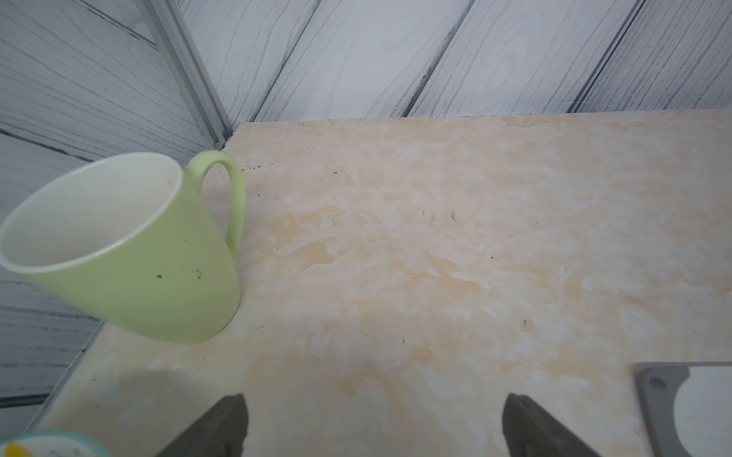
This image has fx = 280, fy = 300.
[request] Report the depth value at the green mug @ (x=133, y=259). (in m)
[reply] Close to 0.117 m.
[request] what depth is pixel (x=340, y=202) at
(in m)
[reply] Somewhere near 0.266 m.
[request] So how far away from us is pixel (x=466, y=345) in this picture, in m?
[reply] Approximately 0.175 m.
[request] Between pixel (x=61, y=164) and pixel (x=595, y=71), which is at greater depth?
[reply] I think pixel (x=595, y=71).
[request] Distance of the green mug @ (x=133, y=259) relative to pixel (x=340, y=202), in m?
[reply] 0.171 m or so.
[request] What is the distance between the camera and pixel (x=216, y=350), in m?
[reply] About 0.177 m from the camera.
